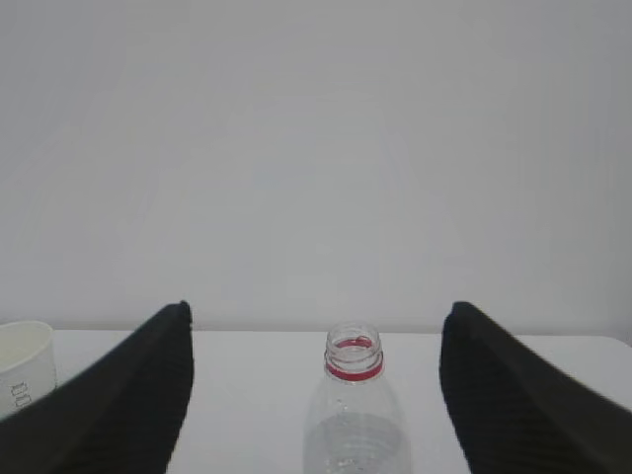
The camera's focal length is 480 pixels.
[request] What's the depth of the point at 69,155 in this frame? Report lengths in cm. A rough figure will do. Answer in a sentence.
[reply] The distance between the lens and the point at 69,155 is 57 cm.
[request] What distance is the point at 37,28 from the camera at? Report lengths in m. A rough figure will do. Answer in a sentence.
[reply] The point at 37,28 is at a depth of 0.51 m.
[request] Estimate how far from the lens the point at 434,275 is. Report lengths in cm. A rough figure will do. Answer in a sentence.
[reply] The distance from the camera to the point at 434,275 is 61 cm.
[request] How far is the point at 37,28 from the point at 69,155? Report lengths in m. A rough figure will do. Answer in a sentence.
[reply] A string stretched from the point at 37,28 to the point at 69,155 would measure 0.14 m.
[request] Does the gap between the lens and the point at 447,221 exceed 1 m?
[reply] nope
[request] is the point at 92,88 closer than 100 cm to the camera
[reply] yep
